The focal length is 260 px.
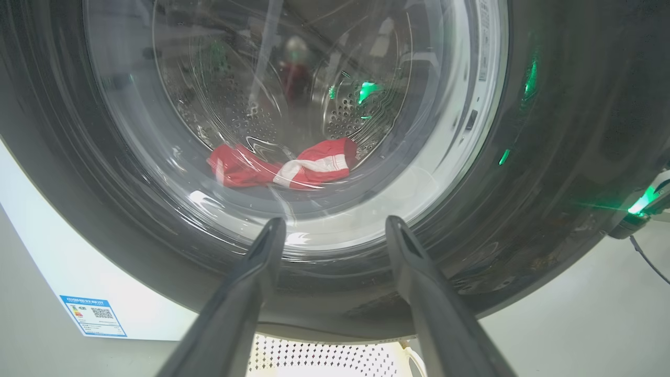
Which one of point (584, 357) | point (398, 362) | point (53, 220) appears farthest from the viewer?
point (584, 357)

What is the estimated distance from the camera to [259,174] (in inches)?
13.10

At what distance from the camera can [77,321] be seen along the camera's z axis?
0.388 m

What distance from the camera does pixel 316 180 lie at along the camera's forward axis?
347 millimetres

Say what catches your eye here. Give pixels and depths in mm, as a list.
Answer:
- washing machine (63, 262): 314 mm

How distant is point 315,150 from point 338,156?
0.107 feet

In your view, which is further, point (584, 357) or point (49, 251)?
point (584, 357)

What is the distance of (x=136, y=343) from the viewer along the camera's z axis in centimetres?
44.6

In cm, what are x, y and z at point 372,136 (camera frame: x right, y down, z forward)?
(4.8, -8.3, 32.1)

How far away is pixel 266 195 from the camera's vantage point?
32.2cm

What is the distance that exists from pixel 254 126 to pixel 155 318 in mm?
342

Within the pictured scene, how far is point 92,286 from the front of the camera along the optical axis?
34.4 cm

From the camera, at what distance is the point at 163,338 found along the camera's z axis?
1.420 feet

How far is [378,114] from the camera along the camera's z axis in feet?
1.011

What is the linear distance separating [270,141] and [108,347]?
47.2cm

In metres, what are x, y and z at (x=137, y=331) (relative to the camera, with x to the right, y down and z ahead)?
(-0.331, 0.217, 0.415)

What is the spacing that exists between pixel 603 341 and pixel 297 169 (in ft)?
3.051

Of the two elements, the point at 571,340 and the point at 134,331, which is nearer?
the point at 134,331
